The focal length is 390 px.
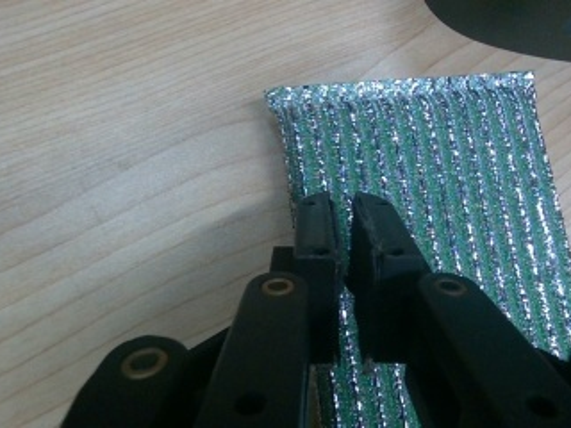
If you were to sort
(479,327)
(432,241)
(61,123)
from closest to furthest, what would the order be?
(479,327) < (432,241) < (61,123)

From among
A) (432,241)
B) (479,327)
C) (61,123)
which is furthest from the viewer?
(61,123)

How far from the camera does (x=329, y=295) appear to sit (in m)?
0.078

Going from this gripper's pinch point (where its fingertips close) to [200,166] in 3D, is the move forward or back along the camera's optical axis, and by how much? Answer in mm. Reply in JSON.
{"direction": "forward", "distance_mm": 21}

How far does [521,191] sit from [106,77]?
0.475 feet

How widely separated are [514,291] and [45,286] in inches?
5.59

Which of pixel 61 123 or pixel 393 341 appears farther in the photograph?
pixel 61 123

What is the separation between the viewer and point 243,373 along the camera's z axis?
0.172 feet

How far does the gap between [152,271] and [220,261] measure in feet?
0.071

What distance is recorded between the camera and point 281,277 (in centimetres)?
7.4

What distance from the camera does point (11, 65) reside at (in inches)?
5.48

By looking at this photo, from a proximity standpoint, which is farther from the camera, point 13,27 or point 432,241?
point 13,27

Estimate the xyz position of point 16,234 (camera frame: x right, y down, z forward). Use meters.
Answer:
(-0.086, 0.007, 0.128)

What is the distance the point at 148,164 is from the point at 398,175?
8.3 cm

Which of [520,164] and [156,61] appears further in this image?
[156,61]

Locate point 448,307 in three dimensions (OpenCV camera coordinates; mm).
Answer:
(28, 16, 64)

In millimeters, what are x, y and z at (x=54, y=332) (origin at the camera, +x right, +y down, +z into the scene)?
(-71, 36, 122)

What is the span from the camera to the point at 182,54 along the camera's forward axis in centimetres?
14.2

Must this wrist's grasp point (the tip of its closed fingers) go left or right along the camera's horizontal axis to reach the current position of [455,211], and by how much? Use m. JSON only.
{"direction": "right", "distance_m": 0.036}

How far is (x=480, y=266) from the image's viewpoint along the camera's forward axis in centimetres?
11.0

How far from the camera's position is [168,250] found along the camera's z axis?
0.420 ft

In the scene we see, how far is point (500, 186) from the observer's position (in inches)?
4.60

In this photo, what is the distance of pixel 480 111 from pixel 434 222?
43 mm

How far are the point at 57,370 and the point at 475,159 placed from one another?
0.144 meters

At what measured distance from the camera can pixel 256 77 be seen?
0.142 m

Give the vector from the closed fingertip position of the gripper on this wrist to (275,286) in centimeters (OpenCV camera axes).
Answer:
(-1.7, 0.6, -4.0)

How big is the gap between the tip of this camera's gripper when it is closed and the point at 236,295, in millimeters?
38
